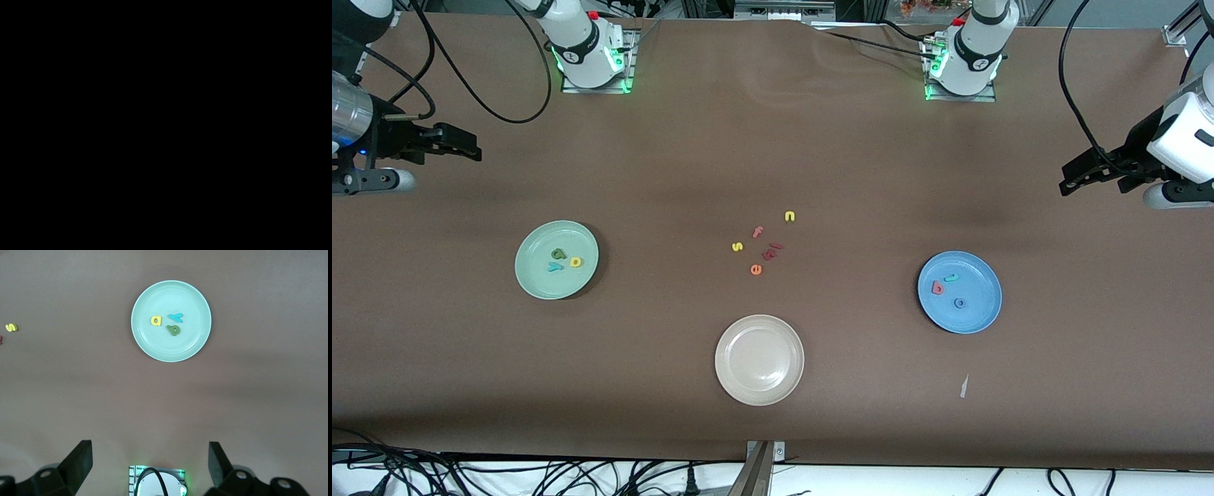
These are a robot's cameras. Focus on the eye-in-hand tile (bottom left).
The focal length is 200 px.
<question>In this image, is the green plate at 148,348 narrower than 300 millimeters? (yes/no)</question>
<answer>Yes.</answer>
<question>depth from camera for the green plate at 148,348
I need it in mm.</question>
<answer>527 millimeters.</answer>
